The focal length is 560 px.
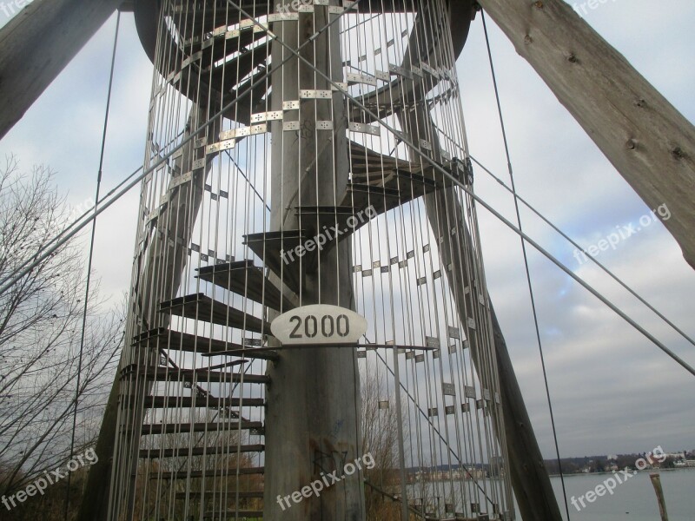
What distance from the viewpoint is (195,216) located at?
17.6 feet

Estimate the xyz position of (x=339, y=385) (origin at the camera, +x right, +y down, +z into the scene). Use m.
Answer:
(-0.06, 0.85, 3.83)

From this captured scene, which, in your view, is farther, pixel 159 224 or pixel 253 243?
pixel 159 224

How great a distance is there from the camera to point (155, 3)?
5254 millimetres

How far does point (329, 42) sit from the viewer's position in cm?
436

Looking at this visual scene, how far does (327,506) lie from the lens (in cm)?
355

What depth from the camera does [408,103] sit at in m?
5.71

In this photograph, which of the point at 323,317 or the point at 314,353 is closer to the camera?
the point at 323,317

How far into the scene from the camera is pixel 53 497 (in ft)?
31.0

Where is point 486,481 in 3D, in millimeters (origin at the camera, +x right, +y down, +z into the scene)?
(922, 1462, 3707)

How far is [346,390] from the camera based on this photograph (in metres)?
3.84

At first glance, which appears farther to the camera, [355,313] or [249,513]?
[249,513]

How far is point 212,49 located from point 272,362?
2500 mm

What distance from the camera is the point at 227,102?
5.50 metres

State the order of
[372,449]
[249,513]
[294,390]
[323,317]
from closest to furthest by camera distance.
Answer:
[323,317] → [294,390] → [249,513] → [372,449]

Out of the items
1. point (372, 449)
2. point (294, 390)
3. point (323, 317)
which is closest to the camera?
point (323, 317)

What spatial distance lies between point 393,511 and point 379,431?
1365 millimetres

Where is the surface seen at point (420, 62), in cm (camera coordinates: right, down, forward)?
(58, -158, 447)

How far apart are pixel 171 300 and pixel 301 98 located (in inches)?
65.5

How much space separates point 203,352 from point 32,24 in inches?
81.1

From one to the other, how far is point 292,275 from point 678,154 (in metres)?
2.55

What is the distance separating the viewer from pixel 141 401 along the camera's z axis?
151 inches

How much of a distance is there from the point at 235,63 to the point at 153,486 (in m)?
6.13
